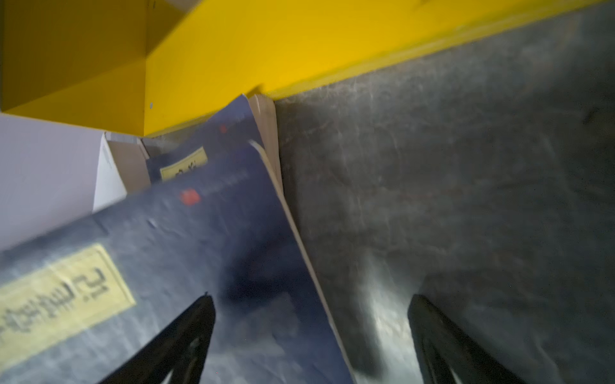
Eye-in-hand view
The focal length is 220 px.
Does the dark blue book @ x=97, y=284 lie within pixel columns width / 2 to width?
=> no
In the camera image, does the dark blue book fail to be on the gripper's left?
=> no
